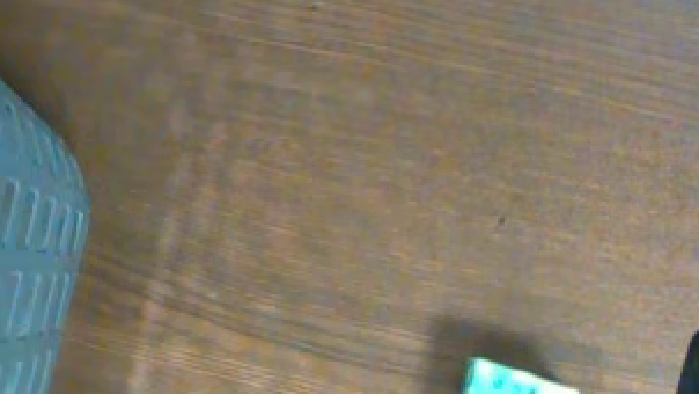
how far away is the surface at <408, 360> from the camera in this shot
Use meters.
approximately 0.403 m

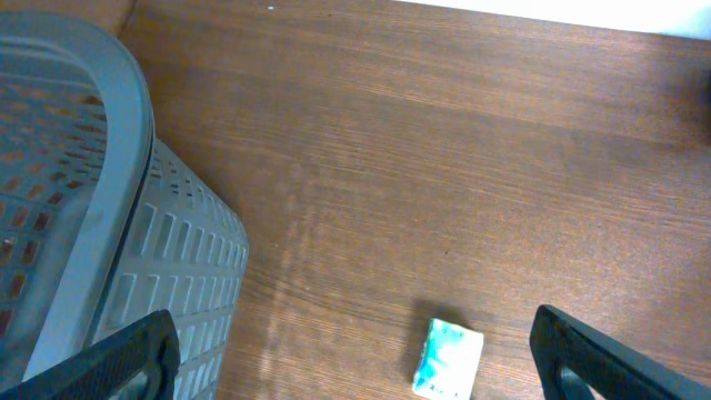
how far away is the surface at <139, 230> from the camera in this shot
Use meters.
approximately 0.187 m

